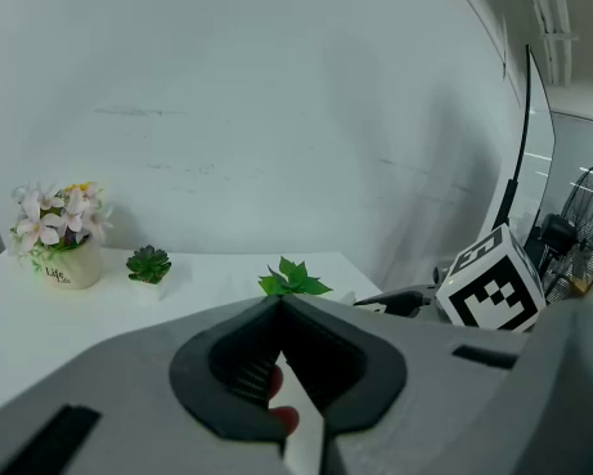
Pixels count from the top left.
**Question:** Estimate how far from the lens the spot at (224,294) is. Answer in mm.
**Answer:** ~358 millimeters

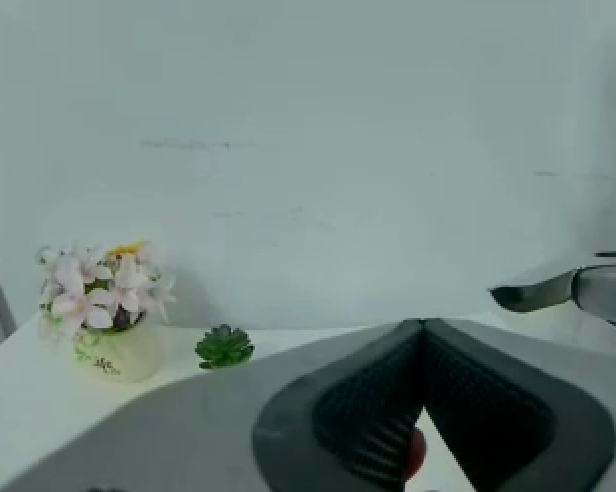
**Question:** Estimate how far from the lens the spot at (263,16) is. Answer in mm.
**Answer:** ~428 millimeters

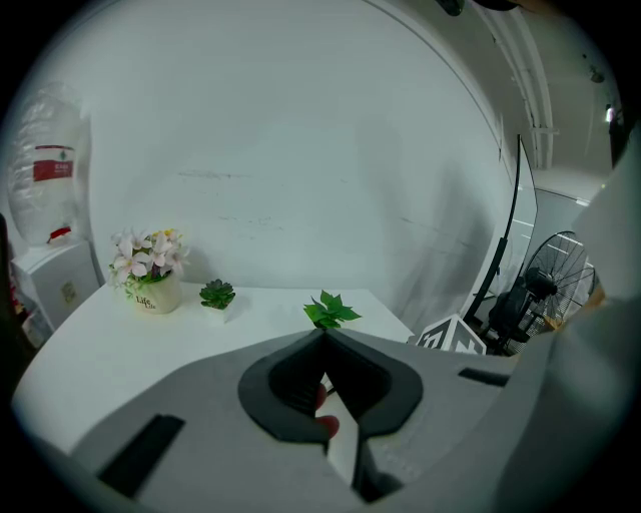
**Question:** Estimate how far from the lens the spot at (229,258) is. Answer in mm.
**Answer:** ~428 millimeters

